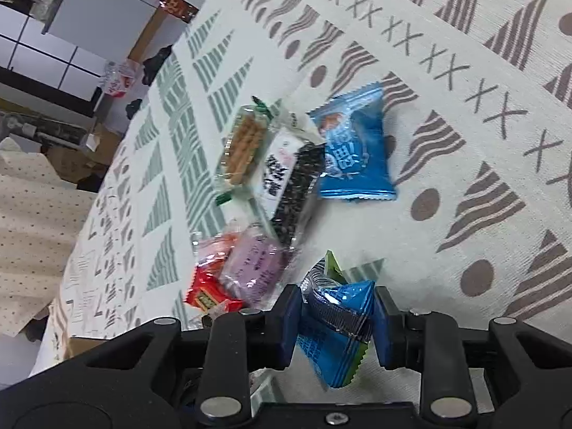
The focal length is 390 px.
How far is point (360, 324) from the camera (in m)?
0.124
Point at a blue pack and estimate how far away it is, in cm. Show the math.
Position in the image: (347, 120)
Opposite edges: (344, 94), (358, 198)
Span in pixels = sqrt((358 - 344)^2 + (198 - 94)^2) = 105 px
Actual span ≈ 5.5 cm
Distance from the camera = focal length * actual span / span in pixels = 390 * 5.5 / 105 = 20.4 cm
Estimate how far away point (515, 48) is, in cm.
16.9
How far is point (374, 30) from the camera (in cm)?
24.5
